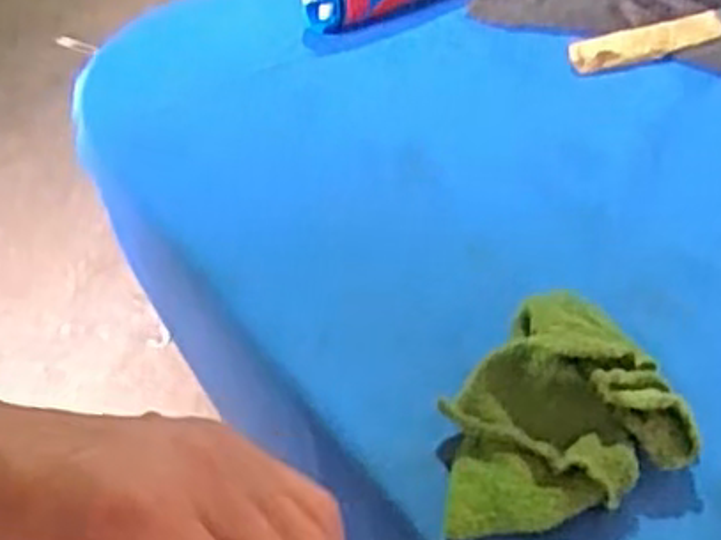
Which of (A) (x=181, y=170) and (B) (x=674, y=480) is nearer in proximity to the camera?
(B) (x=674, y=480)

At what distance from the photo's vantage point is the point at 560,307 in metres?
0.430

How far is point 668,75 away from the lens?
1.962 feet

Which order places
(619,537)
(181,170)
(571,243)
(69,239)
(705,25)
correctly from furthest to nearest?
(69,239) → (705,25) → (181,170) → (571,243) → (619,537)

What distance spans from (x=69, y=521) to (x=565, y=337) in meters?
0.222

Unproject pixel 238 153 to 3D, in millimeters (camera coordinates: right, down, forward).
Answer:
(-63, -61, 567)

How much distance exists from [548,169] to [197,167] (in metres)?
0.177

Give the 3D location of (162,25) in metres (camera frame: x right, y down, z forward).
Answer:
(-0.113, -0.139, 0.617)

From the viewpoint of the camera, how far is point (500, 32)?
2.045 ft

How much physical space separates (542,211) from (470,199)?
0.035 m

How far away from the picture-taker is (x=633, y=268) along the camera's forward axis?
496 millimetres

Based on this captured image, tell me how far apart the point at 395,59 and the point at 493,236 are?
0.470 feet

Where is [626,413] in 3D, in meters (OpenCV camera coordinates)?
(0.099, 0.053, 0.415)

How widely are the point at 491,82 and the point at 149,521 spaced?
39.3 cm

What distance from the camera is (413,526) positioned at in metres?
0.415

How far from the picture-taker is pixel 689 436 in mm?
416

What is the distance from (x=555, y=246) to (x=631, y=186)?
0.199ft

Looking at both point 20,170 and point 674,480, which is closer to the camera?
point 674,480

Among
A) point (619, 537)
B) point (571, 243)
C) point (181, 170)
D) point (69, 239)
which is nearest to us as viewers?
point (619, 537)

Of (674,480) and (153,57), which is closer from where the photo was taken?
(674,480)

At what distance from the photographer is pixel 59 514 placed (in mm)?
258

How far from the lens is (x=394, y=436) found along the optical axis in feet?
1.432

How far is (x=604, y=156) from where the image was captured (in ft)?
1.808
